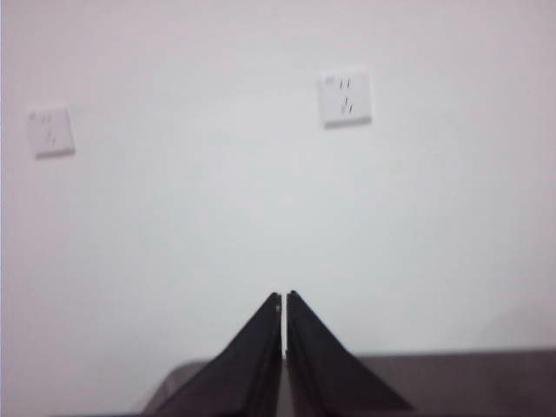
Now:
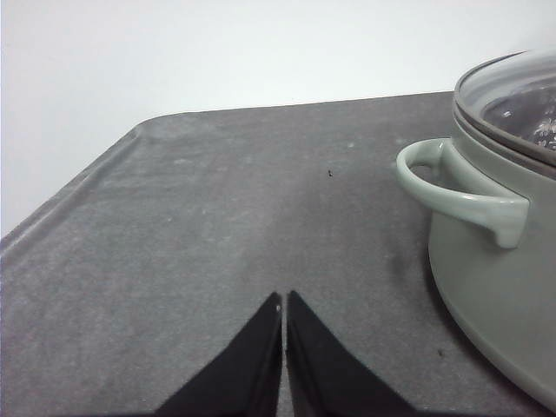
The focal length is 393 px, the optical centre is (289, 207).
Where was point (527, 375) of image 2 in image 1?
out of view
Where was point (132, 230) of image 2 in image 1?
out of view
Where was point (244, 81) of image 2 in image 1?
hidden
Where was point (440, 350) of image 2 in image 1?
out of view
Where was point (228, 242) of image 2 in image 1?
out of view
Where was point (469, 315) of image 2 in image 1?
out of view
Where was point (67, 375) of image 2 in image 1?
out of view
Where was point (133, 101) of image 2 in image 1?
[163, 351]
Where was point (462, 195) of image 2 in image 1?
out of view
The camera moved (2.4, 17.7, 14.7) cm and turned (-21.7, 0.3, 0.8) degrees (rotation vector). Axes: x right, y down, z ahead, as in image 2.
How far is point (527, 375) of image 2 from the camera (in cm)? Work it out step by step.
Same point in image 1: out of view, so can't triangulate
Estimated depth ≈ 19.2 cm
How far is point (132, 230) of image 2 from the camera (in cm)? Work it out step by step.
Same point in image 1: out of view, so can't triangulate
Estimated depth ≈ 41.6 cm
